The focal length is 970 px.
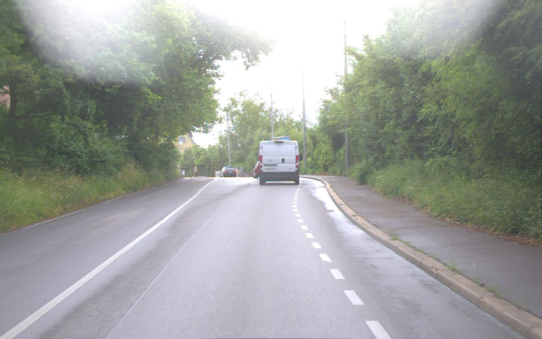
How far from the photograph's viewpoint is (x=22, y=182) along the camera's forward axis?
27593 millimetres

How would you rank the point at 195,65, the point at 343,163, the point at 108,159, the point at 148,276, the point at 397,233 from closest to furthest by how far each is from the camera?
the point at 148,276, the point at 397,233, the point at 108,159, the point at 195,65, the point at 343,163

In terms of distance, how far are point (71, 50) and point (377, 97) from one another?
40.4 feet

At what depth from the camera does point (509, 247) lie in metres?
13.8

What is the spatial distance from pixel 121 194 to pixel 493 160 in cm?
2128

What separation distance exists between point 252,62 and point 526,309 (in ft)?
207

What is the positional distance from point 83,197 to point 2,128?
193 inches

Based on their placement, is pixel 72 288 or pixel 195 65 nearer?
pixel 72 288

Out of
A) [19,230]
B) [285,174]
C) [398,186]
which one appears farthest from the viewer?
[285,174]

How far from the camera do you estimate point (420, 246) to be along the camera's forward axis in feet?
47.9

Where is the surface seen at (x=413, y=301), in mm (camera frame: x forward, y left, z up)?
(10384, -1544, -1439)

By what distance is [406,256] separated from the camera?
14492mm

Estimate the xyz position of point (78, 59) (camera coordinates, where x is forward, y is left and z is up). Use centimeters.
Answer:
(3022, 594, 330)

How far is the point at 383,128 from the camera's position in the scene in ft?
131

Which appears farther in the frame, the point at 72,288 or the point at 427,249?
the point at 427,249

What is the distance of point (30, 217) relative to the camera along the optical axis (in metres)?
23.8

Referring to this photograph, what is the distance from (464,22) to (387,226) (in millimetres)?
5348

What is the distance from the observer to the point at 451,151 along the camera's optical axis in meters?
26.4

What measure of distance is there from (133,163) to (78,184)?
59.8 ft

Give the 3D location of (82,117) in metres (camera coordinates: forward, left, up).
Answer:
(34.54, 6.65, 1.71)

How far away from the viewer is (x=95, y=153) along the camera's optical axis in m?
38.4

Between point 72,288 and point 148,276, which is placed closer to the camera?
point 72,288

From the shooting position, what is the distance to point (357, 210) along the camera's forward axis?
953 inches
